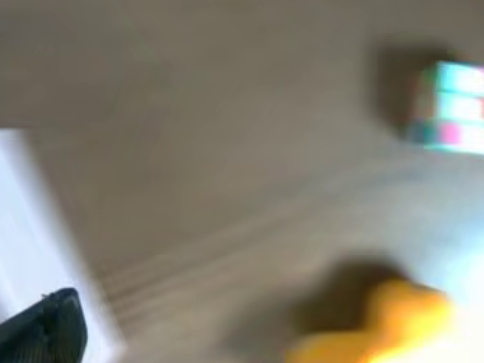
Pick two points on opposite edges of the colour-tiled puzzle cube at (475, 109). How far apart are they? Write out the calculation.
True size: about 5.7 cm
Edge pixels: (471, 152), (481, 66)
Size in the image = sqrt((481 - 471)^2 + (152 - 66)^2) = 87 px
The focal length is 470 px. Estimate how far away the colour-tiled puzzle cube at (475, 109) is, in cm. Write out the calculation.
Distance = focal length * true size / size in the image = 470 * 5.7 / 87 = 30.8 cm
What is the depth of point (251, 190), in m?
0.355
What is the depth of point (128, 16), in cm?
35.1
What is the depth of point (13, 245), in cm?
30.5
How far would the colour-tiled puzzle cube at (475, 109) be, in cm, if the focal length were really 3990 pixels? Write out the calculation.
Distance = focal length * true size / size in the image = 3990 * 5.7 / 87 = 261.4 cm
